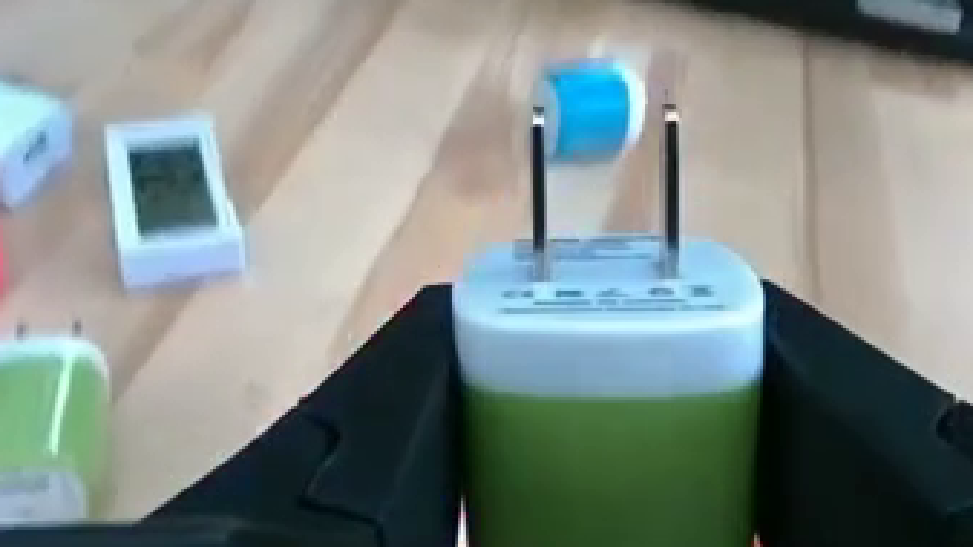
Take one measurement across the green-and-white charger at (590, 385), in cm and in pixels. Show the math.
Actual size ≈ 2.7 cm
Opposite edges: (464, 385), (758, 385)
Apparent size = 758 − 464 = 294 px
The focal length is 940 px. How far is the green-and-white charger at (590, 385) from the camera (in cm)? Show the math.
Distance = focal length × actual size / apparent size = 940 × 2.7 / 294 = 8.6 cm
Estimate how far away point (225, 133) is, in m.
0.341
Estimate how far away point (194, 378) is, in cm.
25.2
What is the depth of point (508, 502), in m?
0.086
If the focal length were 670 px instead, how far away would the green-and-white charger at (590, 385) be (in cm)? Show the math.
Distance = focal length × actual size / apparent size = 670 × 2.7 / 294 = 6.2 cm
